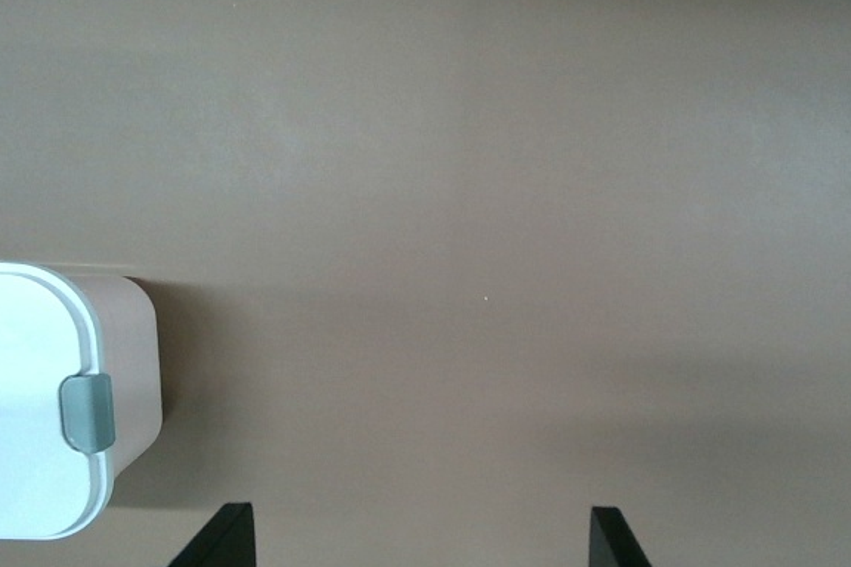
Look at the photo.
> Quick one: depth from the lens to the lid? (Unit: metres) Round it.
Approximately 0.45 meters.
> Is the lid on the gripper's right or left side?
Left for the lid.
